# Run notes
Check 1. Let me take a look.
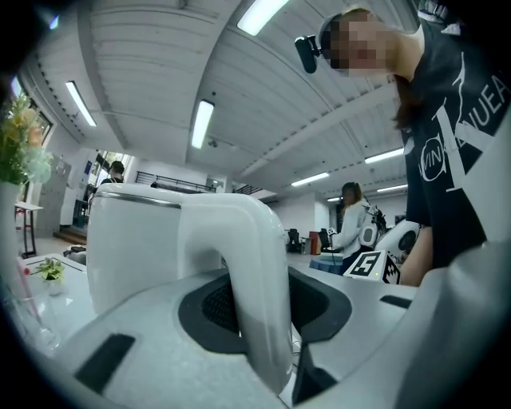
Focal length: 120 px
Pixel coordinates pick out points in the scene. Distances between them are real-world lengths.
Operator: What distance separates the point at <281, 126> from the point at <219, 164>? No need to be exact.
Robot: The distance is about 8 feet.
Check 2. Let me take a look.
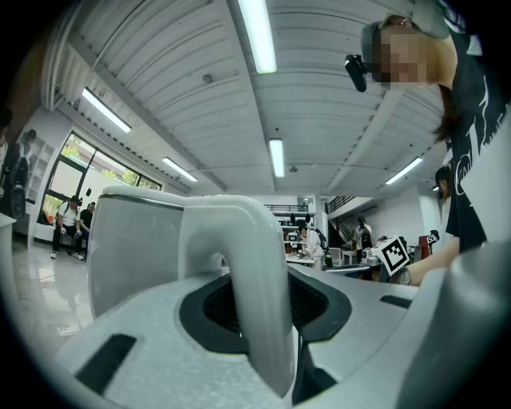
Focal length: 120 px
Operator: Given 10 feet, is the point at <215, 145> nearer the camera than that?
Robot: yes
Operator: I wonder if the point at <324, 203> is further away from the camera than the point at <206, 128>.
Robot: yes
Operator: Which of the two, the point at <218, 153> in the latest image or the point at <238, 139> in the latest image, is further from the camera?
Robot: It's the point at <218, 153> in the latest image.
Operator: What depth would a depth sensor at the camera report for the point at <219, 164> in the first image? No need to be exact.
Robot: Estimated at 12 feet.
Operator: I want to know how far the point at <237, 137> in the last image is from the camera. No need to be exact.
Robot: It's roughly 7 feet from the lens.
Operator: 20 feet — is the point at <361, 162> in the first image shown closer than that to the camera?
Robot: yes
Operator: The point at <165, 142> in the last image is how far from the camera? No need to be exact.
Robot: Looks like 7 feet.
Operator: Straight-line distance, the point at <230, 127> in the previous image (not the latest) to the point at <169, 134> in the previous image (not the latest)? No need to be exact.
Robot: My estimate is 5 feet.
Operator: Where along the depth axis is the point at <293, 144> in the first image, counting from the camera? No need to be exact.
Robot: Approximately 7 feet.
